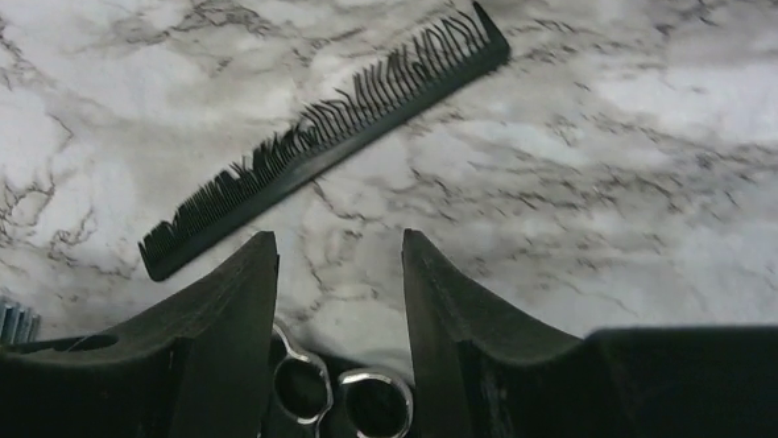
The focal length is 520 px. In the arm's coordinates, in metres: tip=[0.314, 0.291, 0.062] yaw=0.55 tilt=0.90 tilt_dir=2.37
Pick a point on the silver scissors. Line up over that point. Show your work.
Silver scissors: pixel (298, 363)
Going straight down, the gripper lands at: (380, 226)
Error right in the image ≈ -0.031 m
Error up in the image ≈ -0.053 m
Image right, in the arm's axes = (cos(yaw), sin(yaw)) = (cos(0.55), sin(0.55)) = (0.853, 0.523)
Image up, in the arm's axes = (-sin(yaw), cos(yaw)) = (-0.523, 0.853)
Move = error right × image right + error up × image up = -0.031 × (0.853, 0.523) + (-0.053) × (-0.523, 0.853) = (0.001, -0.061) m
Target = tip + move = (0.314, 0.291) + (0.001, -0.061) = (0.315, 0.230) m
Distance to move = √(0.001² + (-0.061)²) = 0.061 m
Already lined up (within 0.02 m)? 0.061 ≥ 0.02, so no
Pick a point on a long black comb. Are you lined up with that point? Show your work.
Long black comb: pixel (456, 50)
Going straight down, the gripper lands at: (380, 226)
Error right in the image ≈ 0.029 m
Error up in the image ≈ 0.062 m
Image right, in the arm's axes = (cos(yaw), sin(yaw)) = (cos(0.55), sin(0.55)) = (0.853, 0.523)
Image up, in the arm's axes = (-sin(yaw), cos(yaw)) = (-0.523, 0.853)
Move = error right × image right + error up × image up = 0.029 × (0.853, 0.523) + 0.062 × (-0.523, 0.853) = (-0.008, 0.068) m
Target = tip + move = (0.314, 0.291) + (-0.008, 0.068) = (0.306, 0.359) m
Distance to move = √((-0.008)² + 0.068²) = 0.068 m
Lined up (within 0.02 m)? 0.068 ≥ 0.02, so no
